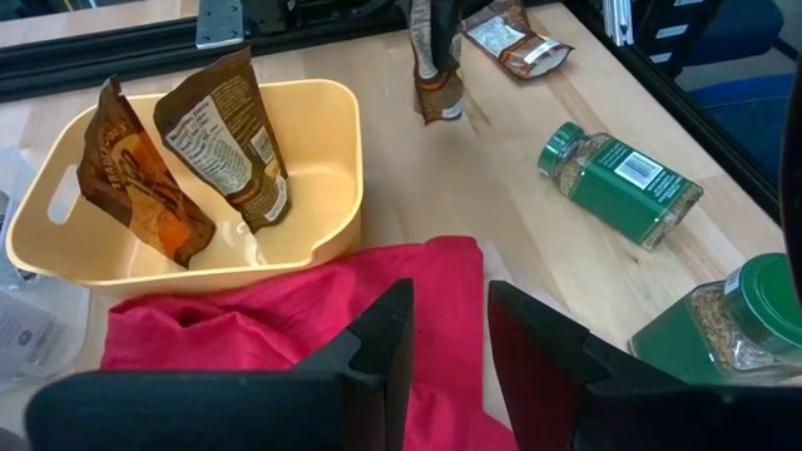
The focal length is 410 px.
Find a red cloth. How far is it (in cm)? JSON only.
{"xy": [252, 327], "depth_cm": 25.2}
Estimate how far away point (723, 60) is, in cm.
98.4
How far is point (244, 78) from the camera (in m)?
0.26
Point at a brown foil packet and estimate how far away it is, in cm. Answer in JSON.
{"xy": [439, 83], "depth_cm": 31.2}
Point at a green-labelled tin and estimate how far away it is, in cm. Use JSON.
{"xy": [635, 194], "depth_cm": 28.1}
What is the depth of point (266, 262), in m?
0.31
